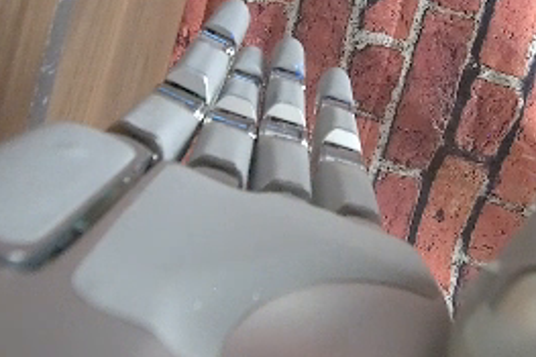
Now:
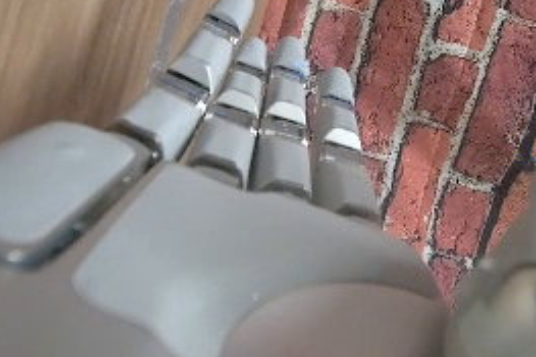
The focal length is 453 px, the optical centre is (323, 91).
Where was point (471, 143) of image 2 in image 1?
[400, 131]
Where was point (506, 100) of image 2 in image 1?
[430, 88]
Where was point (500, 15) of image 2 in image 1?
[422, 4]
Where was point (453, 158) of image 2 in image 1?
[383, 146]
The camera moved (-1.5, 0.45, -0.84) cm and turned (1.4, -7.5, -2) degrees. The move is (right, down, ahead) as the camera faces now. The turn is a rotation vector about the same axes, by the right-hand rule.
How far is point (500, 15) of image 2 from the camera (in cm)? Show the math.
Same point in image 1: (422, 4)
Lens distortion: small, but non-square pixels can throw off triangulation
Estimated depth ≈ 49.4 cm
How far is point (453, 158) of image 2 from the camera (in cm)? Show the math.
Same point in image 1: (383, 146)
Lens distortion: small, but non-square pixels can throw off triangulation
Estimated depth ≈ 55.2 cm
